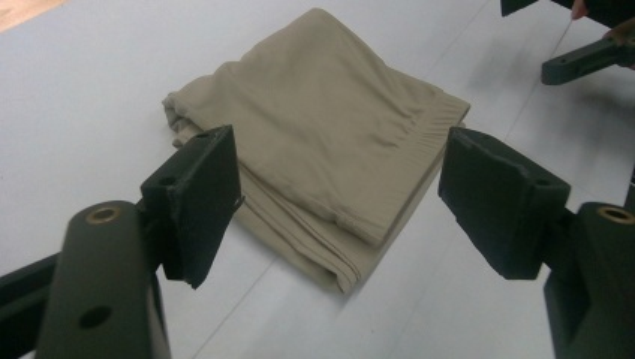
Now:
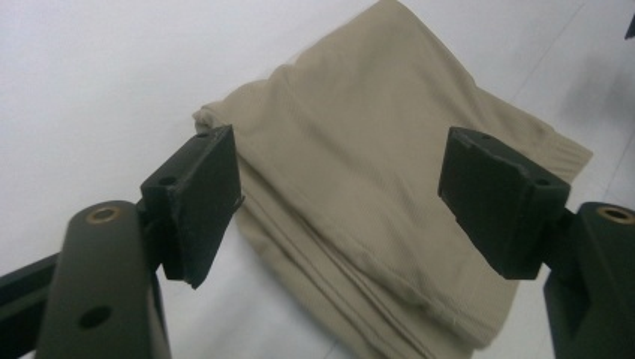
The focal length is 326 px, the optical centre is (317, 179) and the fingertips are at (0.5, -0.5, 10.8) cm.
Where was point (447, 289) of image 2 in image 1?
[348, 202]
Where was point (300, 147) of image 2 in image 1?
[242, 117]
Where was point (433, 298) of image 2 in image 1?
[338, 210]
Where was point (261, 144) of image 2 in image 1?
[210, 115]
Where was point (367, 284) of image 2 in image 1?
[294, 210]
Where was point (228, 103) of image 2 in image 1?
[186, 91]
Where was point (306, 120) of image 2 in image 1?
[246, 99]
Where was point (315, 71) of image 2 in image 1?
[252, 64]
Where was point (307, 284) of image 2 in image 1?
[249, 212]
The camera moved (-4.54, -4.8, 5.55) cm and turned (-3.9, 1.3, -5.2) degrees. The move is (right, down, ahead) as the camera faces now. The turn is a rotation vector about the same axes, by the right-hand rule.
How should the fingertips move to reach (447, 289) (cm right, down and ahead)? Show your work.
In image 1: (348, 202)
Lens distortion: small
With the camera's turn undone = (348, 202) rotated by (3.9, -1.3, 5.2) degrees = (339, 182)
Disparity in x = 339 − 447 = -108 px
Pixels from centre = 339 − 317 = 22 px
Depth = (focal length × move right − pixels from centre × move ahead) / disparity = (326 × (-4.54) − 22 × 5.55) / (-108) = (-1480.04 − 122.1) / (-108) = -1602.14 / (-108) = 14.8 cm
Right of the camera = (x − centre x) × depth / focal length = (447 − 317) × 14.8 / 326 = 5.9 cm
Down from the camera = (y − centre y) × depth / focal length = (289 − 179) × 14.8 / 326 = 5.0 cm
From the fingertips = (right, down, depth) − fingertips = (5.9, 5.0, 14.8) − (0.5, -0.5, 10.8) = (5.4, 5.5, 4.0) cm
Would the fingertips close on that exact spot? no
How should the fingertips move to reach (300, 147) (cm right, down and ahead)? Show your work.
In image 1: (242, 117)
Lens distortion: small
With the camera's turn undone = (242, 117) rotated by (3.9, -1.3, 5.2) degrees = (240, 86)
Disparity in y = 86 − 147 = -61 px
Pixels from centre = 86 − 179 = -93 px
Depth = (focal length × move down − pixels from centre × move ahead) / disparity = (326 × (-4.8) − (-93) × 5.55) / (-61) = (-1564.8 − (-516.15)) / (-61) = -1048.65 / (-61) = 17.2 cm
Right of the camera = (x − centre x) × depth / focal length = (300 − 317) × 17.2 / 326 = -0.9 cm
Down from the camera = (y − centre y) × depth / focal length = (147 − 179) × 17.2 / 326 = -1.7 cm
From the fingertips = (right, down, depth) − fingertips = (-0.9, -1.7, 17.2) − (0.5, -0.5, 10.8) = (-1.4, -1.2, 6.4) cm
Would the fingertips close on that exact spot? no
